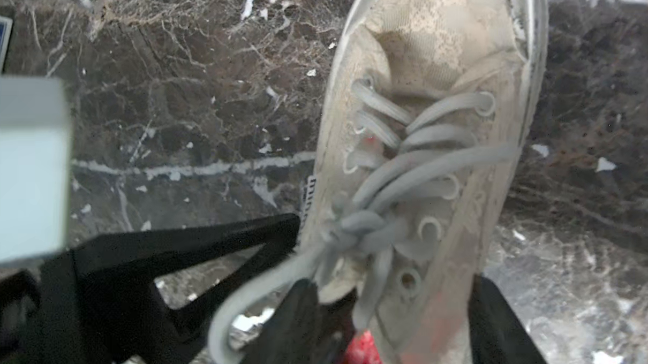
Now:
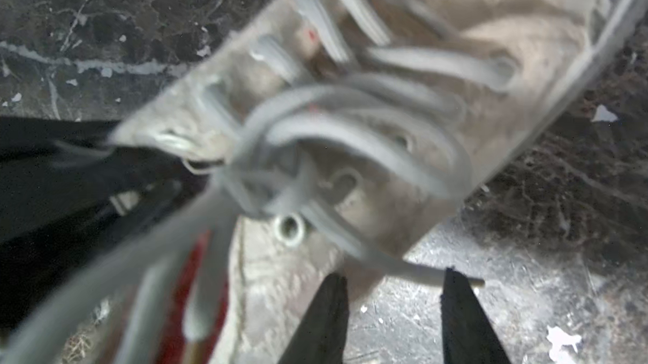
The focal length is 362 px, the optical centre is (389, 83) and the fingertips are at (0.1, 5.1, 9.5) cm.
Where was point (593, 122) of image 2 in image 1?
[597, 172]
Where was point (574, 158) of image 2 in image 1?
[588, 202]
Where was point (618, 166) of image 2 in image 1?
[624, 205]
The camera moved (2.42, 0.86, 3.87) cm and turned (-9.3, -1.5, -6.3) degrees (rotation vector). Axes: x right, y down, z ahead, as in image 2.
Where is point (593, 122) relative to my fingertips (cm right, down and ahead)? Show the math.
In image 1: (597, 172)
Lens distortion: small, but non-square pixels can throw off triangulation
Depth by eye ≈ 13.4 cm
Right of the camera ≈ 7.6 cm
Down from the camera ≈ 1.3 cm
Offset = (right, down, depth) − fingertips = (7.6, 1.3, 13.4) − (0.1, 5.1, 9.5) = (7.5, -3.8, 3.9) cm
Would the fingertips close on that exact spot? no
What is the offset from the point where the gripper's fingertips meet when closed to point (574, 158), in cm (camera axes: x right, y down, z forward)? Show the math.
In image 1: (588, 202)
Lens distortion: small
Without the rotation = (588, 202) rotated by (9.3, 1.5, 6.3) degrees = (581, 162)
Shift in x = 581 − 574 = 7 px, too small to triangulate
Depth by eye ≈ 13.5 cm
Right of the camera ≈ 6.9 cm
Down from the camera ≈ 2.6 cm
Offset = (right, down, depth) − fingertips = (6.9, 2.6, 13.5) − (0.1, 5.1, 9.5) = (6.8, -2.5, 4.0) cm
Would the fingertips close on that exact spot? no
